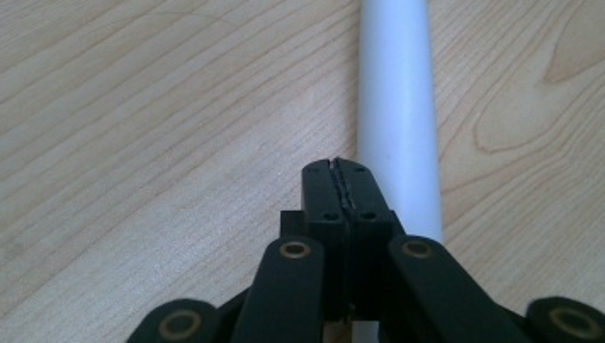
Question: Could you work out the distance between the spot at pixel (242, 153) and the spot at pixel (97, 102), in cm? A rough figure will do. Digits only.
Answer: 5

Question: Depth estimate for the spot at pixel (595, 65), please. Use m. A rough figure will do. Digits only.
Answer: 0.15

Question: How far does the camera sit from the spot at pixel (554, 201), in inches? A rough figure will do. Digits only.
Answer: 5

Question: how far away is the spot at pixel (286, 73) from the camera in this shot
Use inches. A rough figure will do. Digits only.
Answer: 5

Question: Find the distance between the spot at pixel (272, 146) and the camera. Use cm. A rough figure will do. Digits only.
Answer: 13

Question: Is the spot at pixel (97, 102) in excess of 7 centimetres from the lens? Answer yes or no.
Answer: yes

